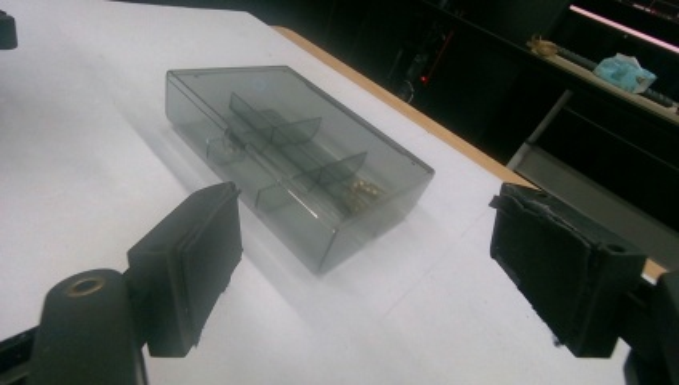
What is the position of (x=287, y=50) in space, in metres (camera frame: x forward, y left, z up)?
(0.525, 0.078, 0.214)

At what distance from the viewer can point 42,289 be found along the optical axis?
16.0 centimetres

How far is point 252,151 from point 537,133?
62.06 inches

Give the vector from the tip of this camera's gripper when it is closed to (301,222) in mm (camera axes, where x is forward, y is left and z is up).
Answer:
(93, 31, -11)

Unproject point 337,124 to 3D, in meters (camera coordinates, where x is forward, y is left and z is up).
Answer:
(0.324, 0.002, 0.063)

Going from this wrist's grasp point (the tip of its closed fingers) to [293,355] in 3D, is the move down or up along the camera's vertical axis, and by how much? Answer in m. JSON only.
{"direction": "down", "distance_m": 0.075}

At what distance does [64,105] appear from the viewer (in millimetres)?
265

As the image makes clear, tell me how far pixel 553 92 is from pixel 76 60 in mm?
1583

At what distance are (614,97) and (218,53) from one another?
0.977 m

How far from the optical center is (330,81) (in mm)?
489

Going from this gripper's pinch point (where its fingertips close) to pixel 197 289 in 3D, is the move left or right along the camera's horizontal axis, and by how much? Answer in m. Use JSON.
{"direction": "left", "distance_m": 0.038}

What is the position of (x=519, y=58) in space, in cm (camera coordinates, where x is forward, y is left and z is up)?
(100.4, -52.4, 38.8)

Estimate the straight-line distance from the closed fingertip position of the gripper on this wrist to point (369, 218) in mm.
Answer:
107

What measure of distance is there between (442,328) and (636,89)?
123.6 cm

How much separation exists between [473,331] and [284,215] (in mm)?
143

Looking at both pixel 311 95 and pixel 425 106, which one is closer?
pixel 311 95

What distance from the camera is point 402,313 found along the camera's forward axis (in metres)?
0.218

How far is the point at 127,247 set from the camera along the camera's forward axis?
191 millimetres

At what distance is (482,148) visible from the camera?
1.654m

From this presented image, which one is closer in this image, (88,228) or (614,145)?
(88,228)

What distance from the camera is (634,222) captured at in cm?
137.8

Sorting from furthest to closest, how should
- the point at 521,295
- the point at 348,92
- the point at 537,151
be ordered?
1. the point at 537,151
2. the point at 348,92
3. the point at 521,295

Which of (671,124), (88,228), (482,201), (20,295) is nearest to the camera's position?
(20,295)

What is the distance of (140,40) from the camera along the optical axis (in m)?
0.391

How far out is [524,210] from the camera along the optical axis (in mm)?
84

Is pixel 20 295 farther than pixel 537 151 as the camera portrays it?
No

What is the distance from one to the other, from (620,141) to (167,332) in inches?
67.35
